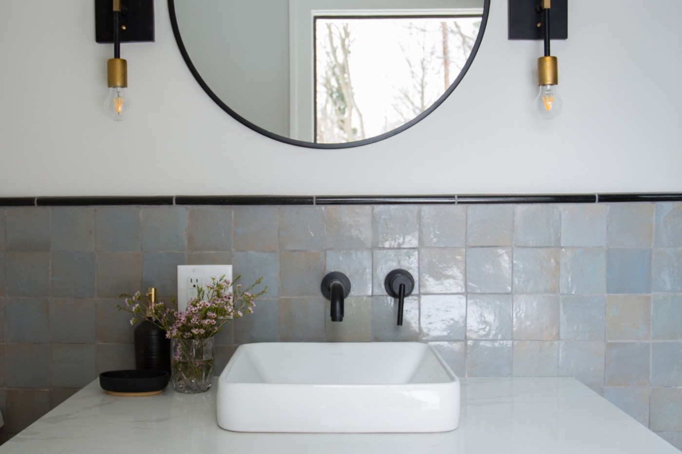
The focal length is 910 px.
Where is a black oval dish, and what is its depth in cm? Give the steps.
Location: (134, 382)
Opposite edges: (100, 382), (168, 381)
Size in pixels = √((168 − 100)² + (382 − 381)²) = 68 px
Physical size ≈ 13.5 cm
Depth = focal length × physical size ÷ size in pixels = 910 × 13.5 ÷ 68 = 180.7 cm
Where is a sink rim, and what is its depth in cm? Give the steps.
Location: (341, 401)
Opposite edges: (216, 403), (460, 399)
Size in pixels = √((460 − 216)² + (403 − 399)²) = 244 px
Physical size ≈ 42.9 cm
Depth = focal length × physical size ÷ size in pixels = 910 × 42.9 ÷ 244 = 160.0 cm
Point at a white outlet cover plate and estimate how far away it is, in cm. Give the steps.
Location: (198, 273)
Opposite edges: (177, 290), (231, 265)
Size in pixels = √((231 − 177)² + (290 − 265)²) = 60 px
Physical size ≈ 12.6 cm
Depth = focal length × physical size ÷ size in pixels = 910 × 12.6 ÷ 60 = 191.1 cm
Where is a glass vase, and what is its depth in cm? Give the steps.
Location: (192, 365)
Opposite edges: (190, 393), (193, 338)
Size in pixels = √((193 − 190)² + (393 − 338)²) = 55 px
Physical size ≈ 10.9 cm
Depth = focal length × physical size ÷ size in pixels = 910 × 10.9 ÷ 55 = 180.3 cm
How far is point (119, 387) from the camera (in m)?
1.80
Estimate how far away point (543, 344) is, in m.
1.97
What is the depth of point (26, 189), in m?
1.99
